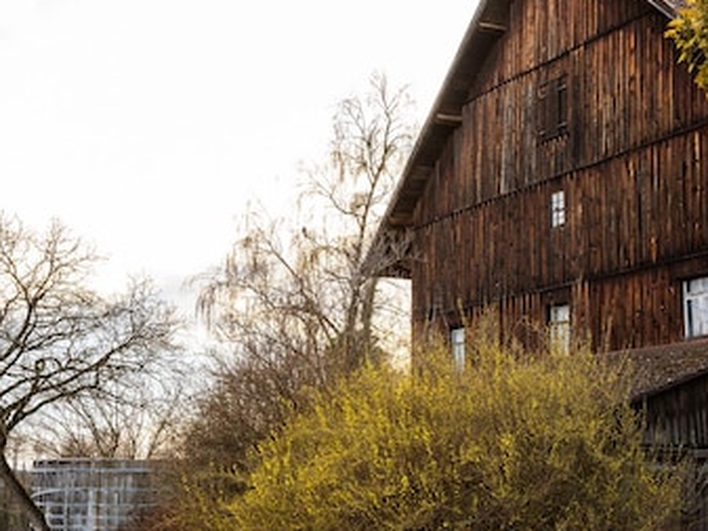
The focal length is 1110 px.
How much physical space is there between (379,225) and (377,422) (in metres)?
19.1

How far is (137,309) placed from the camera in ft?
112

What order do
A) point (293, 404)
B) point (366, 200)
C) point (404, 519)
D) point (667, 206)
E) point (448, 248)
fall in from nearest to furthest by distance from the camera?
point (404, 519) < point (293, 404) < point (667, 206) < point (448, 248) < point (366, 200)

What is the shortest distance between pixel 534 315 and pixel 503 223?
2.94m

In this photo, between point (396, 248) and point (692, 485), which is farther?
point (396, 248)

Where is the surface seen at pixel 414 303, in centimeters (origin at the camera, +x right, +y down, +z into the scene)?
(183, 114, 3322)

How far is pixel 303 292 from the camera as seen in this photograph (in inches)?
1070

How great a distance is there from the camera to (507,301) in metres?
29.4

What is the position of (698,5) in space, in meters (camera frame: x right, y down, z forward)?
(2.73, -2.07, 8.76)

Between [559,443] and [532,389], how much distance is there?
95cm

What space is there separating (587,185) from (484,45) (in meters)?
6.24

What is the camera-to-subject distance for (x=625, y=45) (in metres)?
26.5

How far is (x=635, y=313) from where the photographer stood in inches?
1007

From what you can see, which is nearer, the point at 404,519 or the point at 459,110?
the point at 404,519

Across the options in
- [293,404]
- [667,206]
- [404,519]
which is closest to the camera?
[404,519]

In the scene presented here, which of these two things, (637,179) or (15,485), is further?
(15,485)

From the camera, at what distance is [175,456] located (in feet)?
71.2

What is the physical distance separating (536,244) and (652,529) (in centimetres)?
1358

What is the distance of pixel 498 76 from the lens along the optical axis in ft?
101

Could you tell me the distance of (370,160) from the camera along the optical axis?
3831cm

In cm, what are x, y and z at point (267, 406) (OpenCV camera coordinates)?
(-158, 260, 2052)

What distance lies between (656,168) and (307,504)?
12853 mm

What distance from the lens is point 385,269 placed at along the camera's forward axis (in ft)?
110
